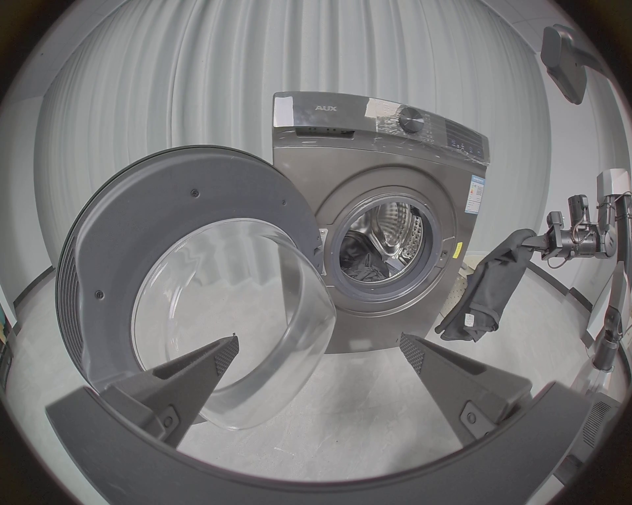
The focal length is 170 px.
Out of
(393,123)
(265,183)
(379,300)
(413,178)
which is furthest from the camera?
(379,300)

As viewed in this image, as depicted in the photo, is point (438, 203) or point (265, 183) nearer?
point (265, 183)

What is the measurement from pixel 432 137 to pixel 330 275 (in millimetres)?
431

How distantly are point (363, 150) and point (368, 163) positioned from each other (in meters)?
0.03

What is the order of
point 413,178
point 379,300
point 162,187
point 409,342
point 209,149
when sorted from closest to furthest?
point 409,342
point 162,187
point 209,149
point 413,178
point 379,300

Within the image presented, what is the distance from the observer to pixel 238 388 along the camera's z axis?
0.782 feet

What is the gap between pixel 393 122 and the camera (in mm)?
289

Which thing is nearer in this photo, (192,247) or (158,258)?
(158,258)

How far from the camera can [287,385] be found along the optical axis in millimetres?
251

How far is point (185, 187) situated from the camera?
0.13 metres

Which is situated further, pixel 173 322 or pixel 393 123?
pixel 393 123

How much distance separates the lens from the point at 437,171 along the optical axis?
33.8 cm

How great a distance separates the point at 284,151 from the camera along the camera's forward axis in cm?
31.9

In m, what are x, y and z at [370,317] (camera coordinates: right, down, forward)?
(0.181, 0.216, 0.531)

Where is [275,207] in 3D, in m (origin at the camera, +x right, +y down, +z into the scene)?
(-0.057, -0.063, 0.233)

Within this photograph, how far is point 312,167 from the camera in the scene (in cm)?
33.6

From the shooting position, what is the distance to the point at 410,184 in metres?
0.36

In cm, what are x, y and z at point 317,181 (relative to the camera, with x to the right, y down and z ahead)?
(0.4, -15.0, 35.1)

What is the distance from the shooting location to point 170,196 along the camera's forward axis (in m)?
0.12

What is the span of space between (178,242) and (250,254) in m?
0.10

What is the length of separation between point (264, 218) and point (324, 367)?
0.62 meters

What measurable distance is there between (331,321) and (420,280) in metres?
0.37

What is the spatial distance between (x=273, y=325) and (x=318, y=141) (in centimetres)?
37.7
